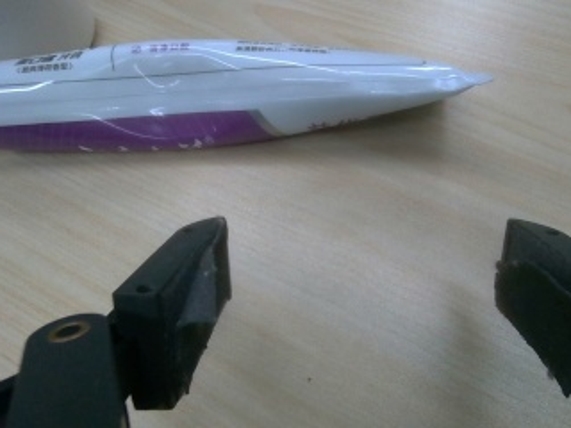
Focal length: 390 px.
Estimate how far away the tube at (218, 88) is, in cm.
13.4
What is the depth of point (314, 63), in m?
0.126
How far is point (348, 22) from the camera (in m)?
0.178
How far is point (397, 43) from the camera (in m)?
0.170
